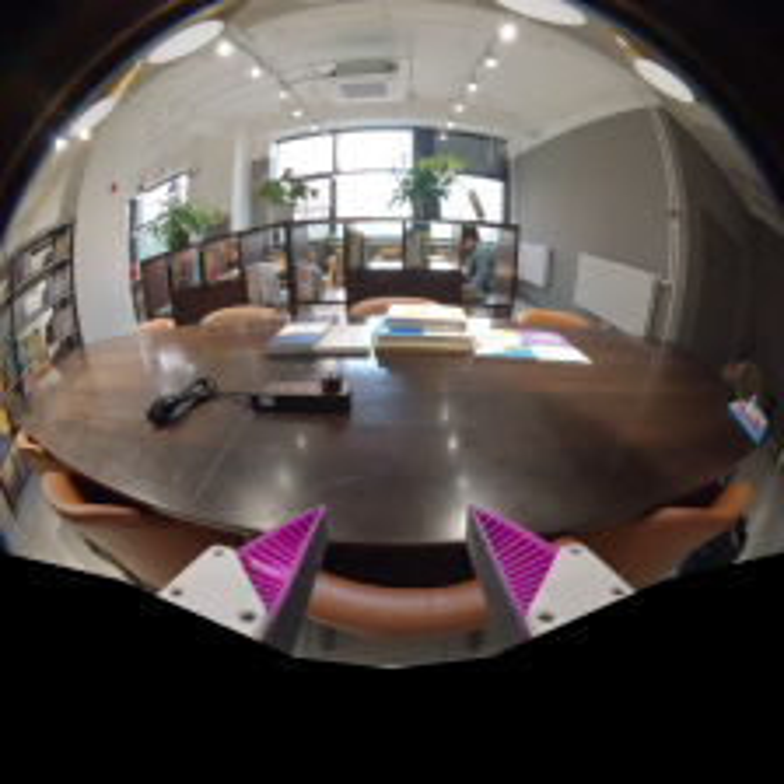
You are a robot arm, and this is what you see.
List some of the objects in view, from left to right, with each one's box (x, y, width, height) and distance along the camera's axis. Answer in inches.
green potted plant: [150, 200, 70, 52]; 70.4 in
brown leather chair: [203, 304, 73, 22]; 51.9 in
green potted plant: [256, 168, 62, 52]; 74.8 in
brown leather chair: [308, 570, 178, 70]; 10.2 in
brown leather chair: [346, 298, 92, 17]; 50.7 in
stack of books: [374, 304, 98, 50]; 35.0 in
green potted plant: [388, 154, 78, 63]; 65.8 in
brown leather chair: [518, 308, 74, 21]; 51.0 in
white radiator: [518, 242, 32, 45]; 185.0 in
white radiator: [574, 256, 84, 80]; 99.1 in

